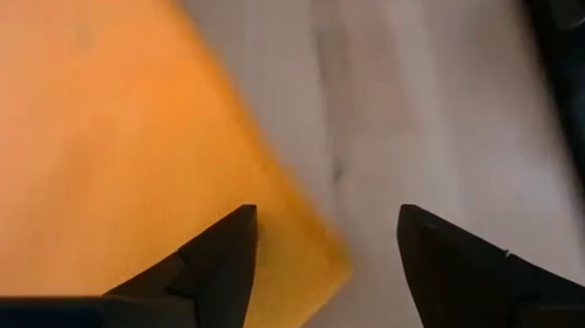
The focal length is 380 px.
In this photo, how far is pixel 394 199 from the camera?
0.136m

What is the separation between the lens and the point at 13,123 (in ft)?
0.419

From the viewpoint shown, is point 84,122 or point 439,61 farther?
point 439,61

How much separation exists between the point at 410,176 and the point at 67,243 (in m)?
0.119

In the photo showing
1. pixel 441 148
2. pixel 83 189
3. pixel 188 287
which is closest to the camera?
pixel 188 287

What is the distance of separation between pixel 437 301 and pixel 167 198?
0.284ft

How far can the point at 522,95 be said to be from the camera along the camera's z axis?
157mm

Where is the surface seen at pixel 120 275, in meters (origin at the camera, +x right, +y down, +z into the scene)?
(-0.054, 0.035, 0.118)

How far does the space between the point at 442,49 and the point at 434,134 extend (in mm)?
39

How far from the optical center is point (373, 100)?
146 millimetres

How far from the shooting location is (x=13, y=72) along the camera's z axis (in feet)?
0.431

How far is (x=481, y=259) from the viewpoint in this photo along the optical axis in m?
0.073

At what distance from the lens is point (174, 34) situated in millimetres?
140

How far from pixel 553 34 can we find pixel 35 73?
0.663ft

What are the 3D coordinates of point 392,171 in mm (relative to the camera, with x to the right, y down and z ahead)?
(36, 3, 139)

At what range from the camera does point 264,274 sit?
0.120 m

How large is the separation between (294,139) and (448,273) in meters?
0.074

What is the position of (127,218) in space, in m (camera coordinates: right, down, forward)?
(-0.054, 0.018, 0.123)

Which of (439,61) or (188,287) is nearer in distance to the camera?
(188,287)

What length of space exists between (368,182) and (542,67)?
97 mm

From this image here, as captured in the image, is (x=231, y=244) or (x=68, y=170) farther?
(x=68, y=170)

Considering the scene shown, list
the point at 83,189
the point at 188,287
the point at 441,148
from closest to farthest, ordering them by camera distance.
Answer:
the point at 188,287, the point at 83,189, the point at 441,148

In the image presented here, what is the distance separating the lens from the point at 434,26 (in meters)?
0.160
